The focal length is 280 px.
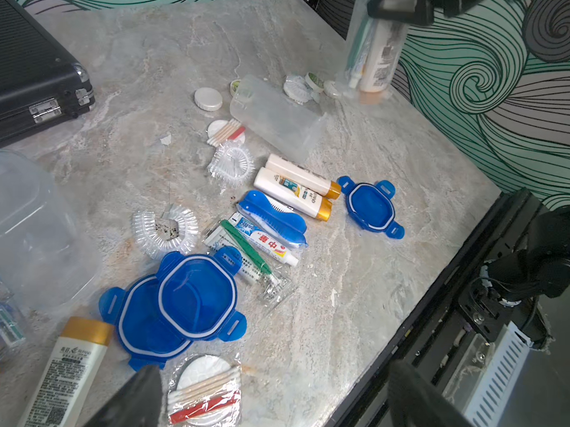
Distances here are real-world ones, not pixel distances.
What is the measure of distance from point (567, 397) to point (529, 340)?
7.6 centimetres

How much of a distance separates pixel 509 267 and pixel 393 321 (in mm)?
199

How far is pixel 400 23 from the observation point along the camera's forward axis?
0.340 metres

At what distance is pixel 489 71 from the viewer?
0.626m

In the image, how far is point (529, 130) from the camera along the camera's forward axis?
0.620 m

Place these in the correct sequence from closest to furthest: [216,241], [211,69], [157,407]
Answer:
1. [157,407]
2. [216,241]
3. [211,69]

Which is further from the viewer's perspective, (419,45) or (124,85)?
(419,45)

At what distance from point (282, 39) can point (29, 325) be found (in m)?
0.638

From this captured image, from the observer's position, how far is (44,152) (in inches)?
13.15

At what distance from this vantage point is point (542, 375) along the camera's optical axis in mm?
419

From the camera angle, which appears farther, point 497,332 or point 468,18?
point 468,18

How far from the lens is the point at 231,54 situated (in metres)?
0.540

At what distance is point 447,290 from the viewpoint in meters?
0.439

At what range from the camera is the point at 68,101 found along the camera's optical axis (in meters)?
0.347

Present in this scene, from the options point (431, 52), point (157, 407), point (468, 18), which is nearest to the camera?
point (157, 407)

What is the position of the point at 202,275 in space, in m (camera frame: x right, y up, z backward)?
(-0.095, -0.066, -0.318)

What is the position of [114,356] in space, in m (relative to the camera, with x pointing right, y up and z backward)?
(-0.167, -0.131, -0.267)

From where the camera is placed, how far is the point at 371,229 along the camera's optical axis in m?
0.442

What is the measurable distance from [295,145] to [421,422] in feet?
1.429

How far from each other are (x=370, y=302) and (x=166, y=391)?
264 mm

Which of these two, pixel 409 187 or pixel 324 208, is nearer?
pixel 324 208

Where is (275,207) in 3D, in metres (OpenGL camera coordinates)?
(-0.015, 0.008, -0.407)

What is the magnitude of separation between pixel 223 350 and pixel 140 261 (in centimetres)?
13.2
